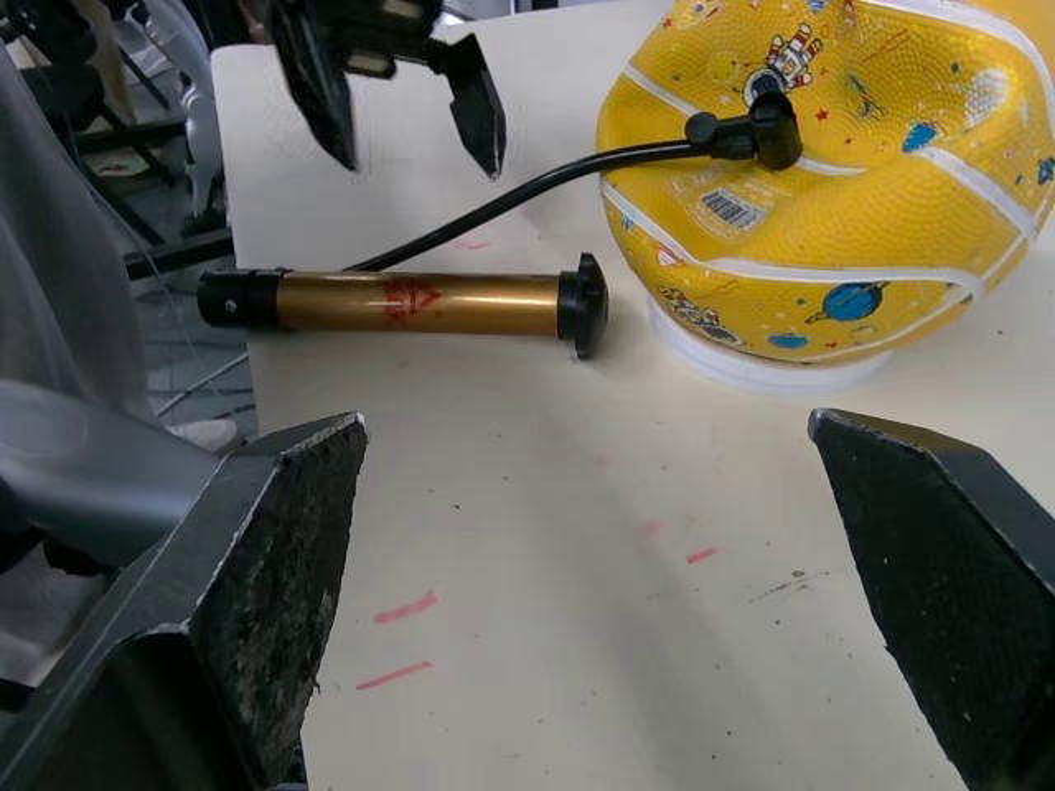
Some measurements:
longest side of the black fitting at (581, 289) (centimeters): 4.8
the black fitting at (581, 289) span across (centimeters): 2.2
